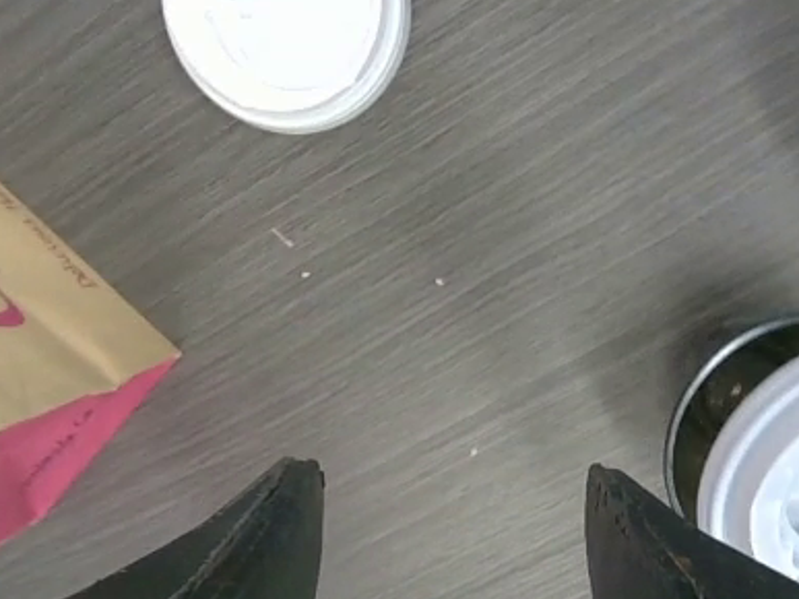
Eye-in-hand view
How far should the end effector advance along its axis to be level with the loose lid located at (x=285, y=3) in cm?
20.5
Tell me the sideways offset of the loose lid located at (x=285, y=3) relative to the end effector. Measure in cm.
left: 6.1
